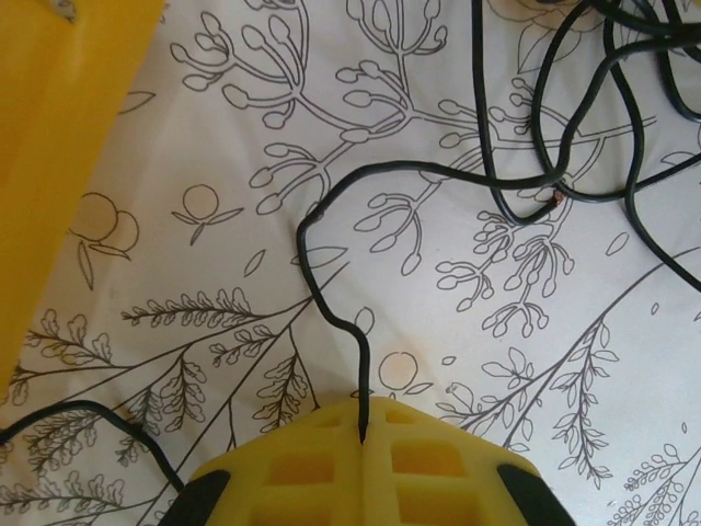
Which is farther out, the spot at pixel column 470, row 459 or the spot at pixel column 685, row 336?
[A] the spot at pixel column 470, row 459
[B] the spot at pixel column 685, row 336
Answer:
B
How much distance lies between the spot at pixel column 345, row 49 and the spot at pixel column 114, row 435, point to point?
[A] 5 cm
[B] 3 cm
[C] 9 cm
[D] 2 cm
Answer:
C
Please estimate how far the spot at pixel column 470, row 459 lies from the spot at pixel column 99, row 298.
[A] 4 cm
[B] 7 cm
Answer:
B
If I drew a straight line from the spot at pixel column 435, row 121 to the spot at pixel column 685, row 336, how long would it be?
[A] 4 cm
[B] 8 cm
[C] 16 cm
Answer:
B
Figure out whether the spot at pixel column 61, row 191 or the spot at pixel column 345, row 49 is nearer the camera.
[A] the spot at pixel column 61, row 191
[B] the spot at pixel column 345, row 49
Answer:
A
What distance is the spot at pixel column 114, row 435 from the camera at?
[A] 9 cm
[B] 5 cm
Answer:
A
